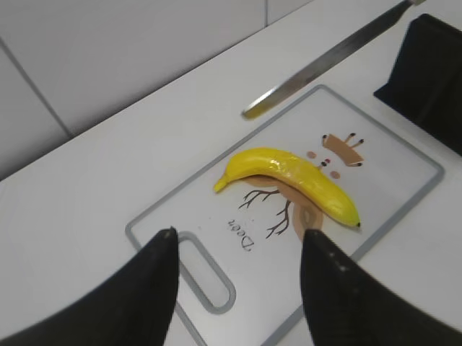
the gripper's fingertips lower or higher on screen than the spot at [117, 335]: higher
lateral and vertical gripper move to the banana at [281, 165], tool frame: 2 inches right / 4 inches down
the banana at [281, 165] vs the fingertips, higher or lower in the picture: higher
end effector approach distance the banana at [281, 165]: 13 inches
